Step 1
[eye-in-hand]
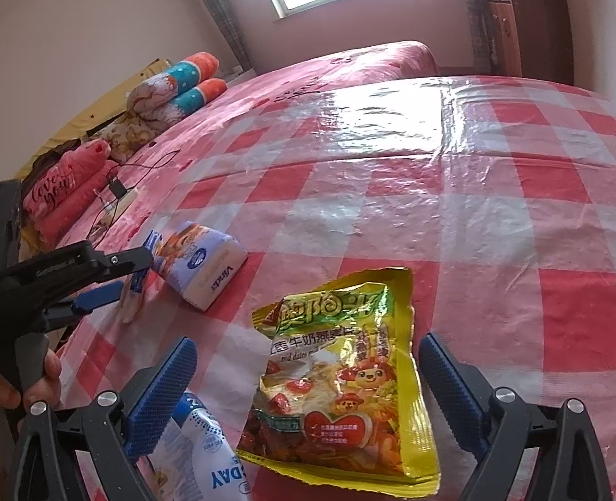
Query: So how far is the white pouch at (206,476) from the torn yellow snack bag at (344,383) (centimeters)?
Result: My estimate is 6.8 centimeters.
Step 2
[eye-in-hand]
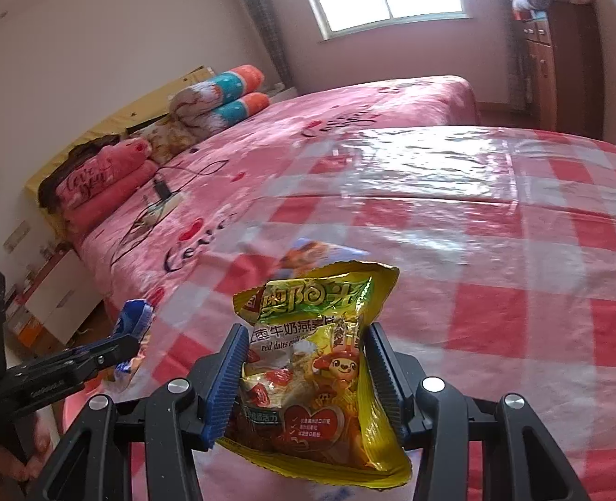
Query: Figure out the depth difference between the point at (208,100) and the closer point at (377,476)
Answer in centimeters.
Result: The point at (208,100) is farther by 154.6 centimeters.
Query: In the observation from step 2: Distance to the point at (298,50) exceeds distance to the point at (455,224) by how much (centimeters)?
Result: That's about 216.1 centimeters.
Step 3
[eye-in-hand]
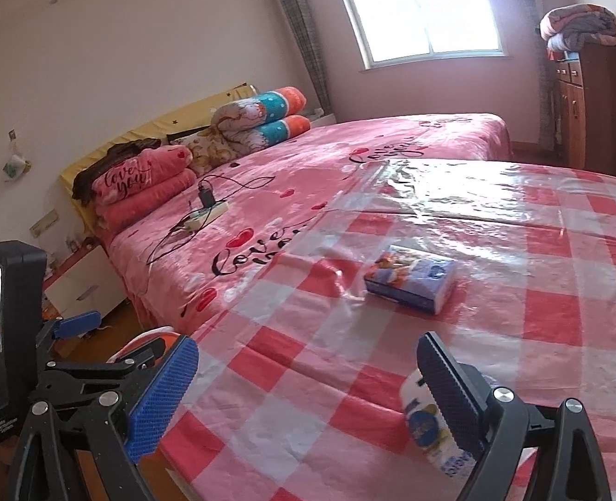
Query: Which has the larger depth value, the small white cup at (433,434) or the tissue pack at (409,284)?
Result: That would be the tissue pack.
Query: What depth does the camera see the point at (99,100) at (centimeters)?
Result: 145.9 centimeters from the camera.
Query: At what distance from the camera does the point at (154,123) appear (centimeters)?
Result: It's roughly 180.9 centimeters from the lens.
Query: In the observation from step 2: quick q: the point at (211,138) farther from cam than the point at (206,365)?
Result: Yes.
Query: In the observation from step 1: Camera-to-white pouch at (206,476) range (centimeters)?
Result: The white pouch at (206,476) sits about 8.0 centimeters away.
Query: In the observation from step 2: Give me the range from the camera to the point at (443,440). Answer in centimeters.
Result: Depth: 5.0 centimeters.
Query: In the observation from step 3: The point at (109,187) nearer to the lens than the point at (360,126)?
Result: Yes.
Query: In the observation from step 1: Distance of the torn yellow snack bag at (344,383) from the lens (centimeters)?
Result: It's 8.9 centimeters away.
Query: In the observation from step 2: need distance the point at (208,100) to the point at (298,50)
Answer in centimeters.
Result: I'd say 141.6 centimeters.
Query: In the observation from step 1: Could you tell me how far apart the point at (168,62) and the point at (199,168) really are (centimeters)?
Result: Straight line: 247.2 centimeters.
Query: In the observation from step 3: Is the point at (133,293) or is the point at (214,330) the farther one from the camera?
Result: The point at (133,293) is more distant.
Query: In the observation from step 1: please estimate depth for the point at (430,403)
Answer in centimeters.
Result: I'd say 9.5 centimeters.
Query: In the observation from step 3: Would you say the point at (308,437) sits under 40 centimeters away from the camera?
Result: Yes.
